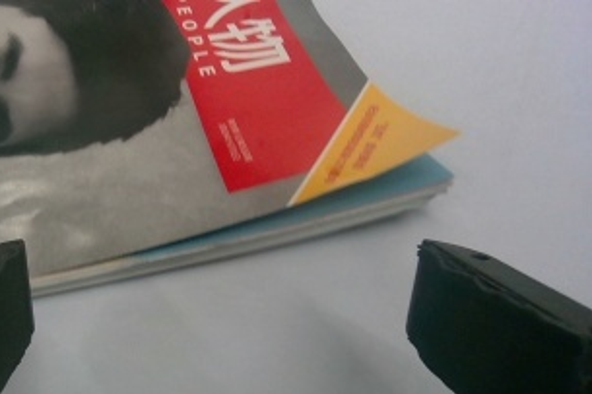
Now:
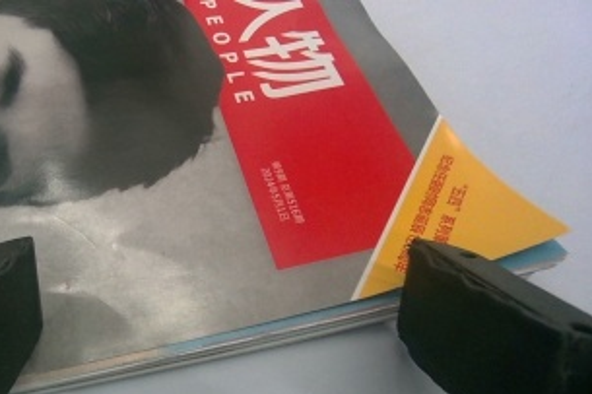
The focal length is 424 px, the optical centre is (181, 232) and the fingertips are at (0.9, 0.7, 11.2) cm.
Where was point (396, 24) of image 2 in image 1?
[338, 14]
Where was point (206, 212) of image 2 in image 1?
[172, 157]
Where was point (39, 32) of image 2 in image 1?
[35, 20]
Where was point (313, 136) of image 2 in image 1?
[263, 99]
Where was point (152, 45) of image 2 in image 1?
[130, 31]
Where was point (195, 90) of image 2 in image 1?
[166, 66]
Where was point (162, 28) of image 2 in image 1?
[139, 17]
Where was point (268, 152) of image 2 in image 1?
[225, 112]
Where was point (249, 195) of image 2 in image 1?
[208, 143]
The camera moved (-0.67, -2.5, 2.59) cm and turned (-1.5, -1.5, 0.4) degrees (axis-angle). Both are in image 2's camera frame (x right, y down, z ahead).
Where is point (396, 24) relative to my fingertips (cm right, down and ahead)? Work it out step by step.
Same point in image 1: (338, 14)
Lens distortion: small
Without the rotation = (338, 14) rotated by (1.5, 1.5, -0.4) degrees = (351, -4)
Shift in x = 351 - 396 = -45 px
Pixels from centre = 351 - 181 = 170 px
Depth = (focal length * move right - pixels from centre * move ahead) / shift = (424 * (-0.67) - 170 * 2.59) / (-45) = (-284.08 - 440.3) / (-45) = -724.38 / (-45) = 16.1 cm
Right of the camera ~ 8.3 cm
Down from the camera ~ -8.0 cm
Offset = (right, down, depth) - fingertips = (8.3, -8.0, 16.1) - (0.9, 0.7, 11.2) = (7.4, -8.7, 4.9) cm
Is that point where the fingertips would close? no
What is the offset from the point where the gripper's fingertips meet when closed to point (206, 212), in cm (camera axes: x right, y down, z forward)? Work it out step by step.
Same point in image 1: (172, 157)
Lens distortion: small
Without the rotation = (172, 157) rotated by (1.5, 1.5, -0.4) degrees = (183, 146)
Shift in y = 146 - 212 = -66 px
Pixels from centre = 146 - 232 = -86 px
Depth = (focal length * move down - pixels from centre * move ahead) / shift = (424 * (-2.5) - (-86) * 2.59) / (-66) = (-1060 - (-222.74)) / (-66) = -837.26 / (-66) = 12.7 cm
Right of the camera = (x - centre x) * depth / focal length = (206 - 181) * 12.7 / 424 = 0.7 cm
Down from the camera = (y - centre y) * depth / focal length = (212 - 232) * 12.7 / 424 = -0.6 cm
Offset = (right, down, depth) - fingertips = (0.7, -0.6, 12.7) - (0.9, 0.7, 11.2) = (-0.2, -1.3, 1.5) cm
Is that point where the fingertips would close? no
